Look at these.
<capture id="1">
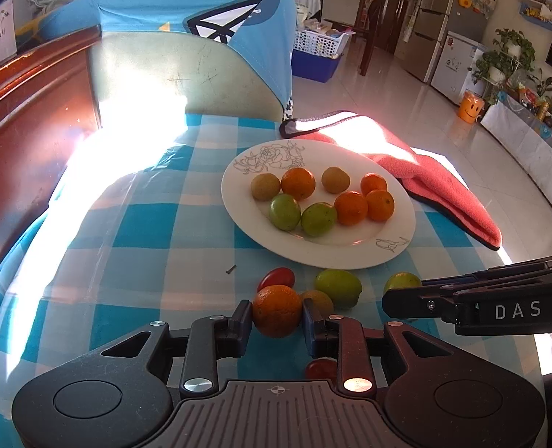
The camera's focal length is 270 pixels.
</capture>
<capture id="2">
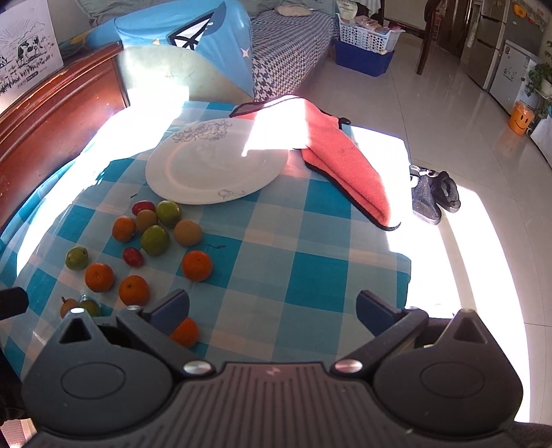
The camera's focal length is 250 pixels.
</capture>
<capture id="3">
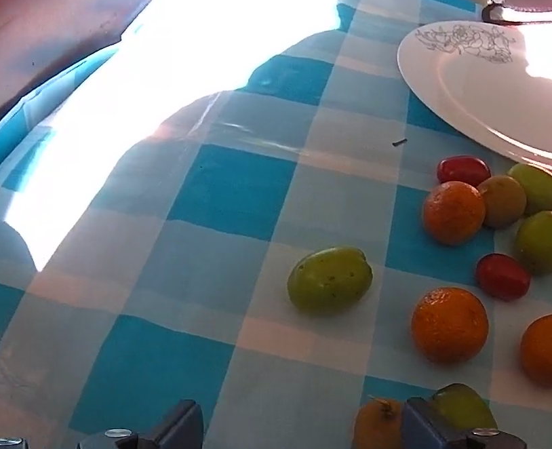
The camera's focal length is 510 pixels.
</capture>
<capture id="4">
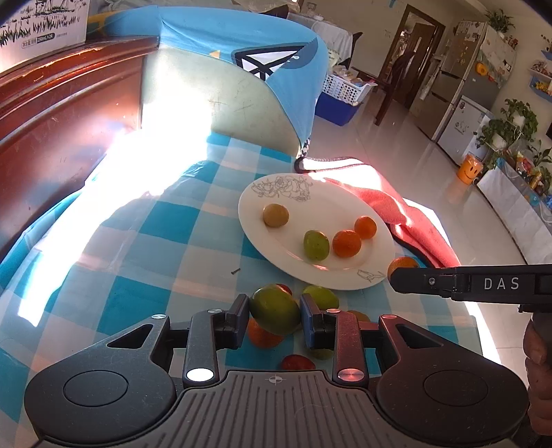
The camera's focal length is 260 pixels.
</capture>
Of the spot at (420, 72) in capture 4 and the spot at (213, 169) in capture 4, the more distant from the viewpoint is the spot at (420, 72) in capture 4.
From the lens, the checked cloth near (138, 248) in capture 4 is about 23.4 cm away.
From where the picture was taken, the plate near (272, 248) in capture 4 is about 26.7 cm away.
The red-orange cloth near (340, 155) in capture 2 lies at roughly 31.0 cm from the camera.
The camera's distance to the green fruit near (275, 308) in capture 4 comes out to 13.9 cm.
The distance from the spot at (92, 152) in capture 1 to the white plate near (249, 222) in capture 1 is 27.5 cm.
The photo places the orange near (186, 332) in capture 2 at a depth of 19.7 cm.
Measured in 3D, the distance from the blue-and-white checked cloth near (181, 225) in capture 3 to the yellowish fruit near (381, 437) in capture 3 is 14.6 cm.
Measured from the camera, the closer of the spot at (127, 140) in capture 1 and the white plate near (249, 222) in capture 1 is the white plate near (249, 222) in capture 1.
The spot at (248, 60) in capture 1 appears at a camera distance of 34.2 cm.
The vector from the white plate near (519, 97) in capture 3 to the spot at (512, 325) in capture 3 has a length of 20.3 cm.
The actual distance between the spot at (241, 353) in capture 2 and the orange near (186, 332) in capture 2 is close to 5.2 cm.
